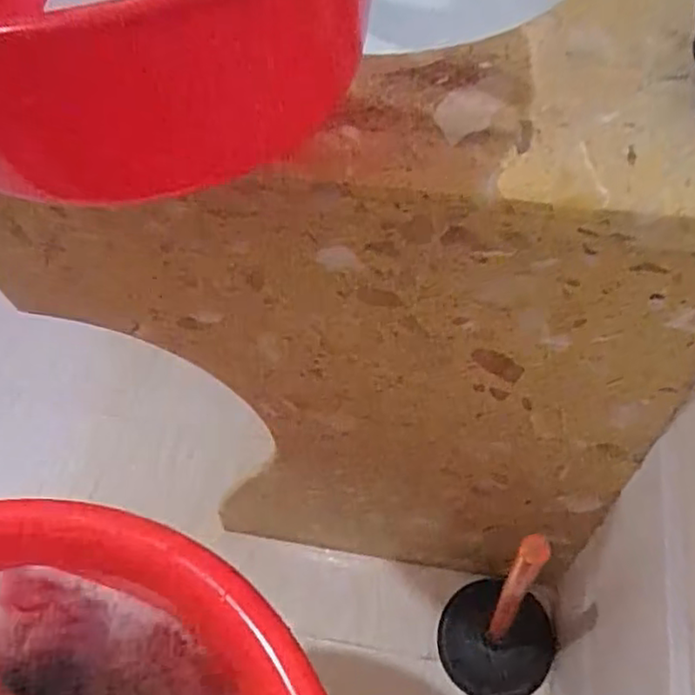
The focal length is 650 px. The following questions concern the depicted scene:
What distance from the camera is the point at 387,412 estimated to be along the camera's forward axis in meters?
0.601

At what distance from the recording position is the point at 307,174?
350 mm

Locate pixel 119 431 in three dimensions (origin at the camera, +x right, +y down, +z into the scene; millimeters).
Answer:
(-464, 174, 1391)

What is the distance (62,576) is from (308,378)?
0.242 meters

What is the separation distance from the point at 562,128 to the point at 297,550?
83.6 cm

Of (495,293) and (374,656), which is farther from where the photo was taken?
(374,656)

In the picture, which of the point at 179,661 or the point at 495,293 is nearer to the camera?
the point at 495,293

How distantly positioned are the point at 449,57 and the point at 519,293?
151mm

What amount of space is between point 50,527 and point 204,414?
847mm

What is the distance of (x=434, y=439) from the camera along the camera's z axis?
2.072ft

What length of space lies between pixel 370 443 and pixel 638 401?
27.8 centimetres

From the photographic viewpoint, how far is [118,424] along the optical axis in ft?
4.589

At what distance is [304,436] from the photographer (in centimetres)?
69.7

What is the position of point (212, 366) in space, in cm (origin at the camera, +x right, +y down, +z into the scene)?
(-12.0, 1.7, 60.1)

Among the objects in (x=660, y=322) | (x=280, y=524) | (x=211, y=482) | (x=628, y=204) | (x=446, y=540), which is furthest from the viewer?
(x=211, y=482)

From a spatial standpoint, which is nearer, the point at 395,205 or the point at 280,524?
the point at 395,205

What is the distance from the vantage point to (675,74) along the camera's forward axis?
366mm

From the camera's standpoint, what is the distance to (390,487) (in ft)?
2.496

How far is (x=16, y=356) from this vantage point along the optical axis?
4.709 ft

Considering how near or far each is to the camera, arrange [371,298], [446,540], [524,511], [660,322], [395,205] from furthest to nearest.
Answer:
[446,540], [524,511], [371,298], [660,322], [395,205]

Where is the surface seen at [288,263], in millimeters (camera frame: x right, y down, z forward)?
(-39, -57, 450)

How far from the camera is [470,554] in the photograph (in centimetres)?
92.6

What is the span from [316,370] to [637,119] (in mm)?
321
